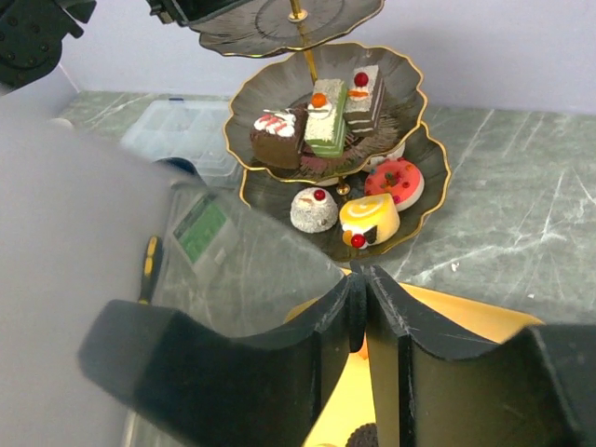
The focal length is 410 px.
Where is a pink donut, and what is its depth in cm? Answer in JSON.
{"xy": [395, 179], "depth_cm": 46.2}
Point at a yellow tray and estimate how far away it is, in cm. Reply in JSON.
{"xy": [494, 321], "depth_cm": 37.7}
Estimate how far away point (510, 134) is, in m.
0.517
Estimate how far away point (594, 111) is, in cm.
51.0
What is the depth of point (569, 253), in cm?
40.7
